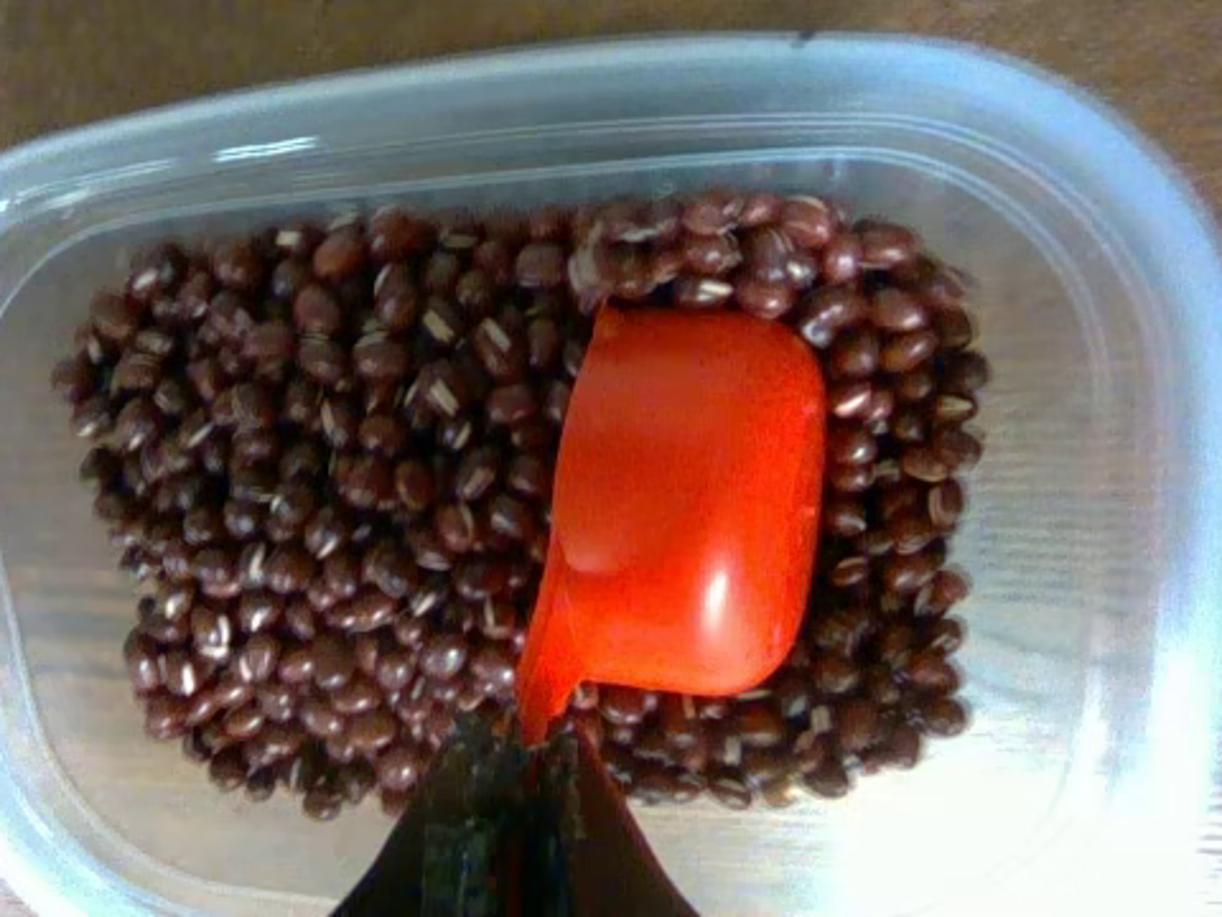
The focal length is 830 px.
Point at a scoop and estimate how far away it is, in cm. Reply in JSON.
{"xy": [693, 441], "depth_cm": 10.5}
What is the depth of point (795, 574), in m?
0.11
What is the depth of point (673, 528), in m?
0.10
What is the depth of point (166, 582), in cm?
12.8
